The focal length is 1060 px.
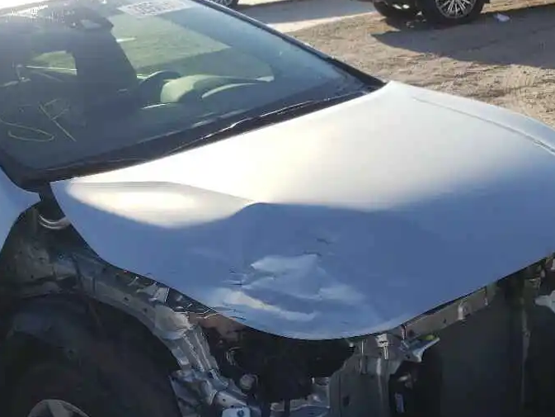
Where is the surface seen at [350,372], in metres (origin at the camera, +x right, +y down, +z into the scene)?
(0.18, 0.41, 2.66)

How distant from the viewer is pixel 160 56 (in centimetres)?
400

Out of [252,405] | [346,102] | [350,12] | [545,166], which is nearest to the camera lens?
[252,405]

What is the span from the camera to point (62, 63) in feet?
12.2

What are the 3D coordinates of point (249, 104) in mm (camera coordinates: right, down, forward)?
(-101, -362, 3759)

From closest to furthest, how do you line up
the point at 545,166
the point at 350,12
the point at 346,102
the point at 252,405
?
1. the point at 252,405
2. the point at 545,166
3. the point at 346,102
4. the point at 350,12

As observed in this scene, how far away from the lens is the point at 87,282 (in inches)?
116

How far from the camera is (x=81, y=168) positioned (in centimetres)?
326

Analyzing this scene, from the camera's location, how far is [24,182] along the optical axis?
3.15m

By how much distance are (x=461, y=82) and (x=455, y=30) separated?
3445 mm

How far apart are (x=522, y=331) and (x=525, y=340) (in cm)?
3

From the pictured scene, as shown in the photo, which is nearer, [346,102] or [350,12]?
[346,102]

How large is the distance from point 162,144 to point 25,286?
0.66m

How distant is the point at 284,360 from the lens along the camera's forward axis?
8.77 ft

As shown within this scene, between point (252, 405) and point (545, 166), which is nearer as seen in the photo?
point (252, 405)

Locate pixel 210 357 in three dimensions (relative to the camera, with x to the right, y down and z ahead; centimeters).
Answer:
(-17, 39, 272)

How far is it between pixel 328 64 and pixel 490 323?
5.65ft

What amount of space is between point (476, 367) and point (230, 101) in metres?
1.42

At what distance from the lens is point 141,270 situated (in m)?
2.74

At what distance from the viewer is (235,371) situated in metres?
2.71

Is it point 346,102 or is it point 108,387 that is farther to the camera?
point 346,102

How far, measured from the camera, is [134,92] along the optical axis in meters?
3.75

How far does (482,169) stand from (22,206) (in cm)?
133
